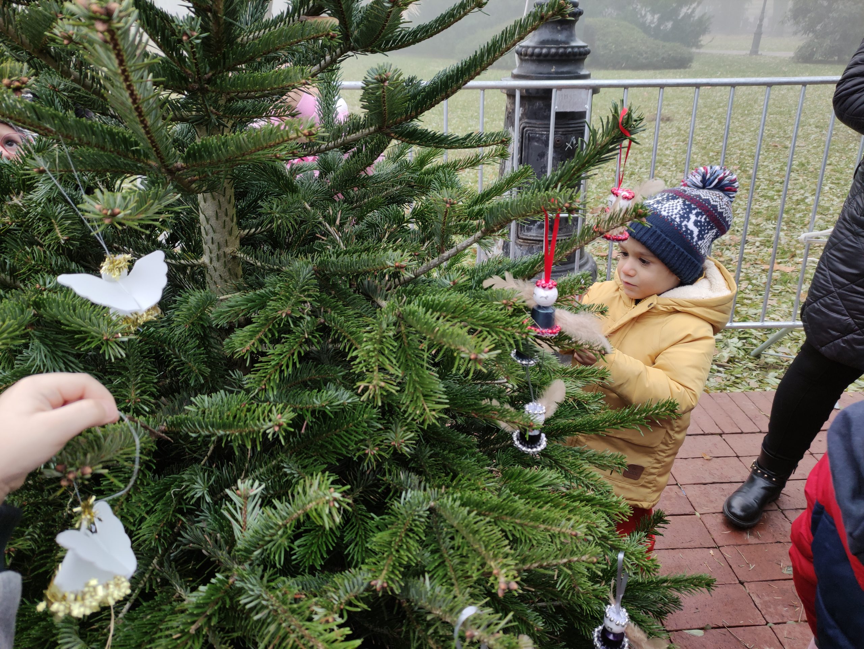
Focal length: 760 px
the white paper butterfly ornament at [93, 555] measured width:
62 mm
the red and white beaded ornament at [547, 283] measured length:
139 mm
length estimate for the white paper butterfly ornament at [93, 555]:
146 mm
